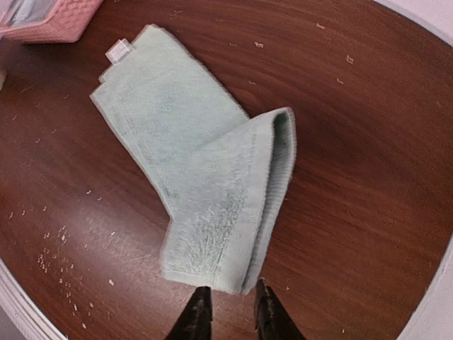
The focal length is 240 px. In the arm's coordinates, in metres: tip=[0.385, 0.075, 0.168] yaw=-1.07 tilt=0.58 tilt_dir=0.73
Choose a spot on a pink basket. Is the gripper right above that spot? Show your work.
Pink basket: at (68, 18)
Going straight down, the gripper lands at: (255, 242)
Gap right in the picture: about -0.275 m
Gap up in the picture: about 0.326 m
Picture right, in the arm's axes = (cos(yaw), sin(yaw)) = (cos(-1.07), sin(-1.07)) = (0.480, -0.877)
Picture up, in the arm's axes = (-sin(yaw), cos(yaw)) = (0.877, 0.480)
Move = gap right * picture right + gap up * picture up = -0.275 * (0.480, -0.877) + 0.326 * (0.877, 0.480) = (0.154, 0.398) m
Goal = tip + move = (0.385, 0.075) + (0.154, 0.398) = (0.539, 0.473) m
Distance to move = sqrt(0.154^2 + 0.398^2) = 0.427 m
Lined up (within 0.02 m)? 0.427 >= 0.02, so no
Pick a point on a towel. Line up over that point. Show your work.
Towel: at (146, 108)
Going straight down, the gripper lands at: (255, 242)
Gap right in the picture: about -0.126 m
Gap up in the picture: about 0.157 m
Picture right, in the arm's axes = (cos(yaw), sin(yaw)) = (cos(-1.07), sin(-1.07)) = (0.480, -0.877)
Picture up, in the arm's axes = (-sin(yaw), cos(yaw)) = (0.877, 0.480)
Move = gap right * picture right + gap up * picture up = -0.126 * (0.480, -0.877) + 0.157 * (0.877, 0.480) = (0.077, 0.186) m
Goal = tip + move = (0.385, 0.075) + (0.077, 0.186) = (0.462, 0.261) m
Distance to move = sqrt(0.077^2 + 0.186^2) = 0.201 m
Already lined up (within 0.02 m)? 0.201 >= 0.02, so no
